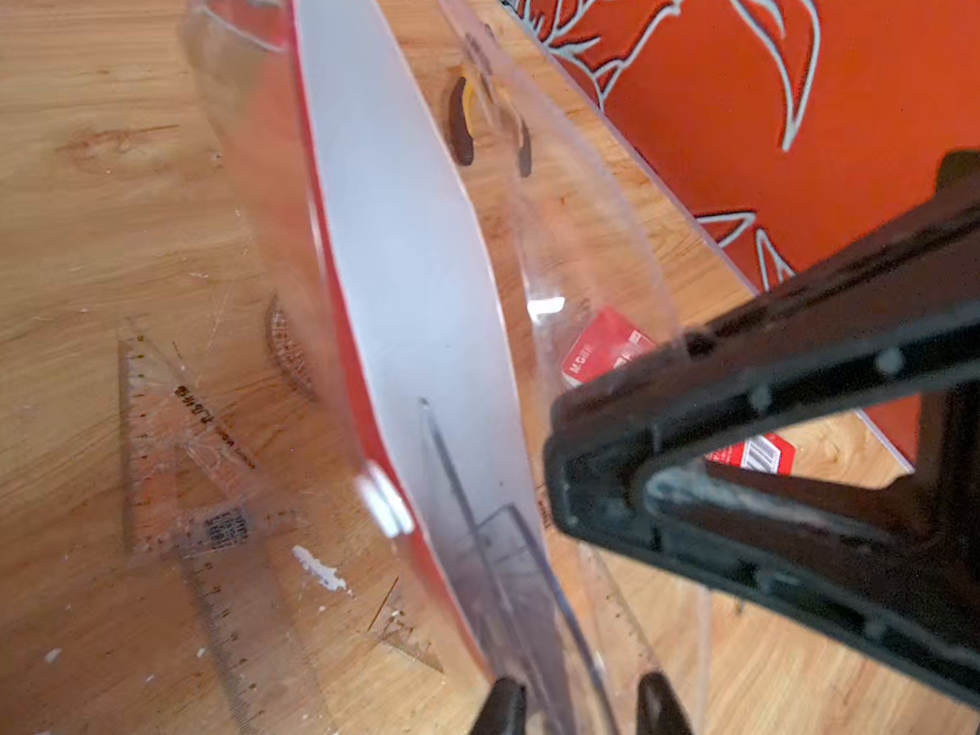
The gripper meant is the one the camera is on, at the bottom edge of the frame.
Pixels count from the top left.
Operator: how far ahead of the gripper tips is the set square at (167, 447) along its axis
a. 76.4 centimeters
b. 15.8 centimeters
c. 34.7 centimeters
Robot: b.
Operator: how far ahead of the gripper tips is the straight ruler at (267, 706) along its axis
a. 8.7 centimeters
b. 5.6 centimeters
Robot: a.
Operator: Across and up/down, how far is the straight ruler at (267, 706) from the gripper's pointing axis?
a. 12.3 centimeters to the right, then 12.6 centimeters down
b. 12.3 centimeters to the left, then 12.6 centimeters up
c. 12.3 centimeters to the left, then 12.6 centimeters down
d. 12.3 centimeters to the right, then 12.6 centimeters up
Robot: c.
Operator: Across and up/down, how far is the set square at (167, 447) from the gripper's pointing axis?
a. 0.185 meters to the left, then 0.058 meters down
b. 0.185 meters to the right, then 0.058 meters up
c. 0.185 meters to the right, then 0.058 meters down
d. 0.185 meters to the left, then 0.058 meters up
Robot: a.
